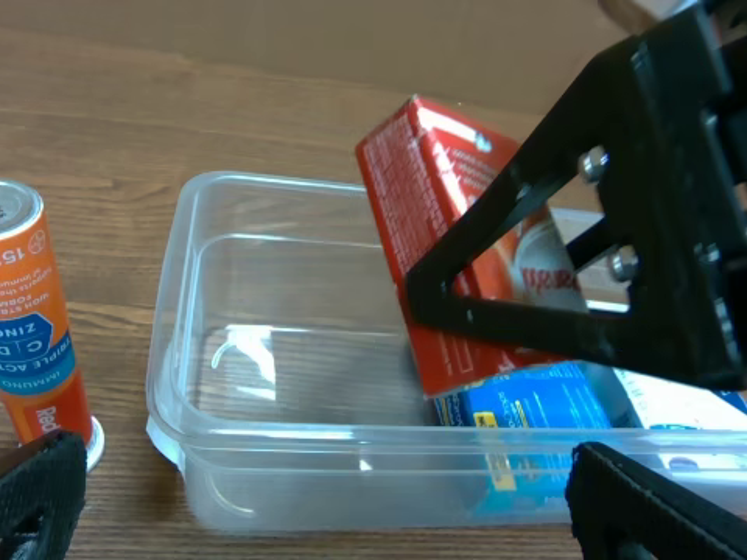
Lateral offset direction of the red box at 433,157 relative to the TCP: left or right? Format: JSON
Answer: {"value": "right"}
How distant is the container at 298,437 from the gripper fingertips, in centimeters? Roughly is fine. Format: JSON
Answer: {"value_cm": 6}
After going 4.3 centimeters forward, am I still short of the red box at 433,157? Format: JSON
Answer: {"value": true}
